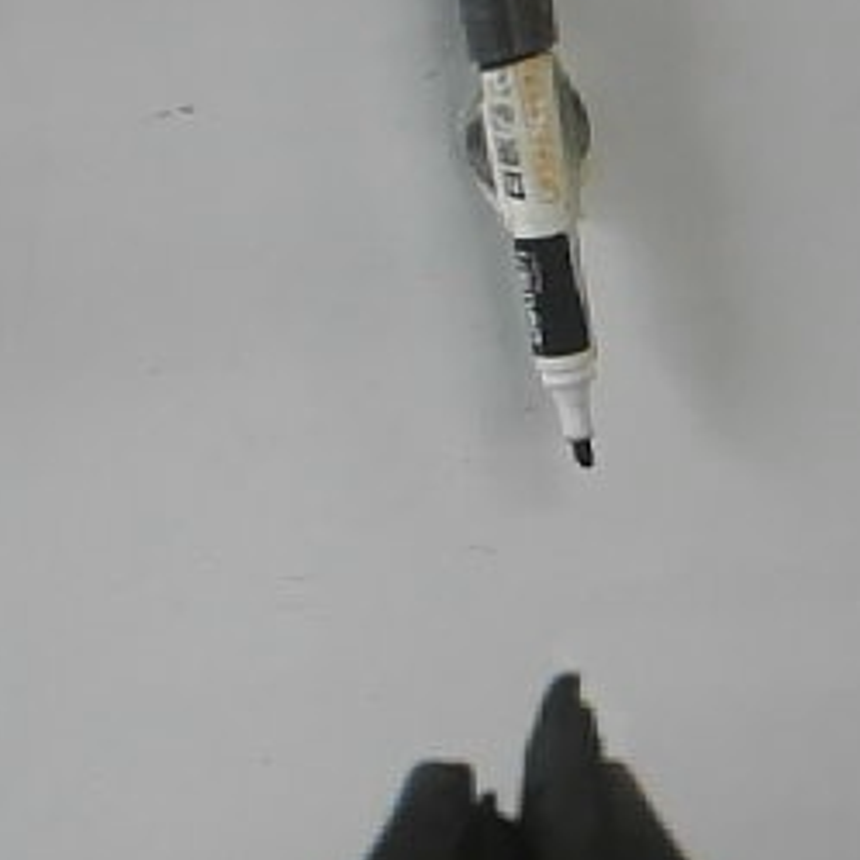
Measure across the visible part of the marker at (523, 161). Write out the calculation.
True span ~ 2.5 cm
Edges: (473, 165), (580, 157)
Apparent span = sqrt((580 - 473)**2 + (165 - 157)**2) = 107 px
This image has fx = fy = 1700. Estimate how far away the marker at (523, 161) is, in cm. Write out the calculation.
Distance = focal length * true span / apparent span = 1700 * 2.5 / 107 = 39.7 cm
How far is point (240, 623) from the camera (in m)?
0.440
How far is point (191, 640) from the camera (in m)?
0.440
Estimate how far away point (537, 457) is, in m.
0.429
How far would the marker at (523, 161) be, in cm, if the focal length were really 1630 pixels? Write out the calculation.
Distance = focal length * true span / apparent span = 1630 * 2.5 / 107 = 38.1 cm
